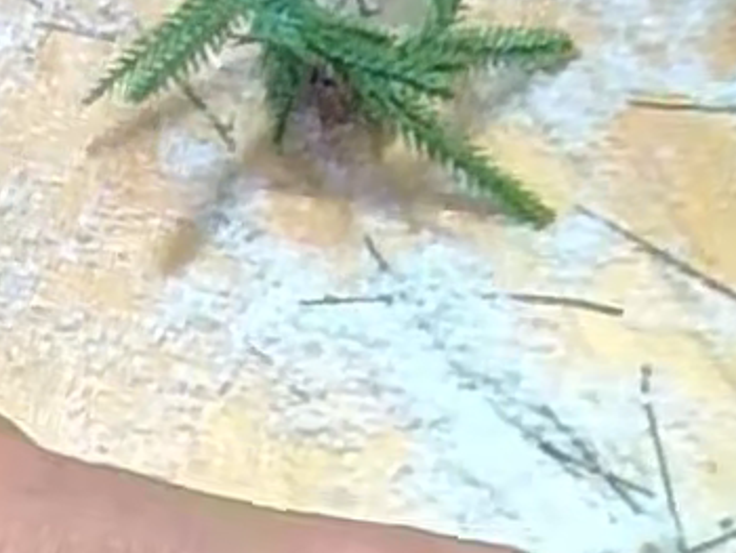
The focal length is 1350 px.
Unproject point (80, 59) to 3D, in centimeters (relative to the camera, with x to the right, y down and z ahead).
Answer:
(-7.6, -5.7, 34.8)

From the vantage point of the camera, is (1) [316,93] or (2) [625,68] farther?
(2) [625,68]

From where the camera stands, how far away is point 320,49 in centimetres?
30.9

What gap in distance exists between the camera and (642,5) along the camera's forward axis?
1.252ft

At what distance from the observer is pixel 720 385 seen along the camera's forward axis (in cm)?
30.3

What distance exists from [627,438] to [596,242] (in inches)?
2.10

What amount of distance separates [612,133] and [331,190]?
77 mm

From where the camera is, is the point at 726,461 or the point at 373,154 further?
the point at 373,154

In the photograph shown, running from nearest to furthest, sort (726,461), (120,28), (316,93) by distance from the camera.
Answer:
(726,461) < (316,93) < (120,28)

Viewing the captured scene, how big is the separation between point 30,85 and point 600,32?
156mm

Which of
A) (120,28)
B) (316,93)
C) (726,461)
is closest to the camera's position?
(726,461)

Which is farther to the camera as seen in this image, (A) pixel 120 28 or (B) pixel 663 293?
(A) pixel 120 28

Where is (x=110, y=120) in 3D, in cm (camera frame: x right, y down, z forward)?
(-6.5, -3.9, 33.5)

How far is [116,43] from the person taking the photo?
13.93 inches

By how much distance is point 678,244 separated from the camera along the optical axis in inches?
12.94

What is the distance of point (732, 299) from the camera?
0.32m

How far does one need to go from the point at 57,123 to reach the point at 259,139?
5.2cm

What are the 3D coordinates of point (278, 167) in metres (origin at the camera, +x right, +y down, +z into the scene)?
(-0.022, -0.027, 0.333)

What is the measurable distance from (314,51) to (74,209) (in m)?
0.07

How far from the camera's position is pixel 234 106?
1.126 feet

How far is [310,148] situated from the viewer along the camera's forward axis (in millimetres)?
333

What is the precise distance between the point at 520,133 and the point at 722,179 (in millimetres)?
51

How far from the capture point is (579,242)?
324 mm
